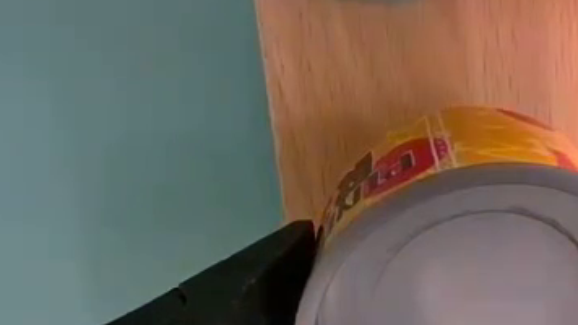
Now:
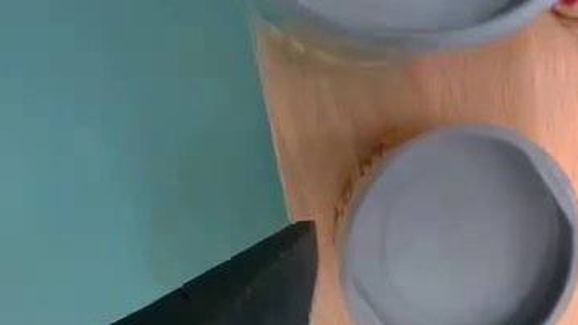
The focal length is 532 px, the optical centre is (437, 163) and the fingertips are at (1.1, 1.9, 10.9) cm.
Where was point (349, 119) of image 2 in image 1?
[370, 73]
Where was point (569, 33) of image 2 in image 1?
out of view
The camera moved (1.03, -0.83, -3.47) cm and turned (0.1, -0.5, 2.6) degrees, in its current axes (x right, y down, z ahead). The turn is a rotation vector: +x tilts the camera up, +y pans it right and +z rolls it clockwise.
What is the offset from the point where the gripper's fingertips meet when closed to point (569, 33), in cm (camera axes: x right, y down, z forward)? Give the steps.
Same point in image 1: out of view, so can't triangulate
Estimated depth ≈ 17.1 cm
Right of the camera = (x - centre x) · depth / focal length = (569 - 437) · 17.1 / 532 = 4.2 cm
Down from the camera = (y - centre y) · depth / focal length = (33 - 163) · 17.1 / 532 = -4.2 cm
From the fingertips = (right, down, depth) - fingertips = (4.2, -4.2, 17.1) - (1.1, 1.9, 10.9) = (3.1, -6.1, 6.2) cm
Between the fingers? no
